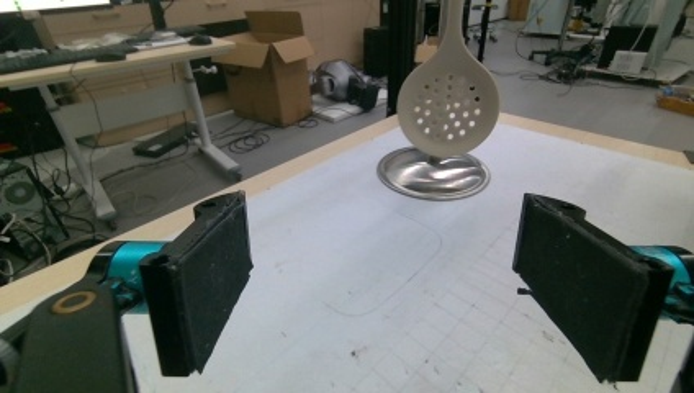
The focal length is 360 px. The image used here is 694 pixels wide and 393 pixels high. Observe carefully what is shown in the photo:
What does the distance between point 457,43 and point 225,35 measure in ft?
7.982

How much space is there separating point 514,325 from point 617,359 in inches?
9.21

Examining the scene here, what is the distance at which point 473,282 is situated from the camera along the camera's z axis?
31.3 cm

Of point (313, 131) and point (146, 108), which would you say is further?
point (313, 131)

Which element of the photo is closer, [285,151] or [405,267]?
[405,267]

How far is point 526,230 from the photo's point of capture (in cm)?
9.7

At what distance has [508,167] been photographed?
487 millimetres

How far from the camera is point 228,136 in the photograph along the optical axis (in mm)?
2253

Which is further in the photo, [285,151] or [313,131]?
[313,131]

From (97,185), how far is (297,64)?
129.8 centimetres

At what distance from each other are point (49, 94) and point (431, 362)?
73.81 inches

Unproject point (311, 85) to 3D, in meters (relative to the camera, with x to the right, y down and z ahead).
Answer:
(-0.259, -0.808, 2.594)

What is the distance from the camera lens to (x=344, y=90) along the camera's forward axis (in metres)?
2.544

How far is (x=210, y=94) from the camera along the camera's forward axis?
2.522m

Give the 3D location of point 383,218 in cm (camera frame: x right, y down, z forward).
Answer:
(4.1, 2.5, 40.0)

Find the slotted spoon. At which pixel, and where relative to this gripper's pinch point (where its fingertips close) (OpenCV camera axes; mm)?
[447, 102], offset (99, -109, 269)

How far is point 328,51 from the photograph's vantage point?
2.924 m

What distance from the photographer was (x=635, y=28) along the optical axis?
2.708 m
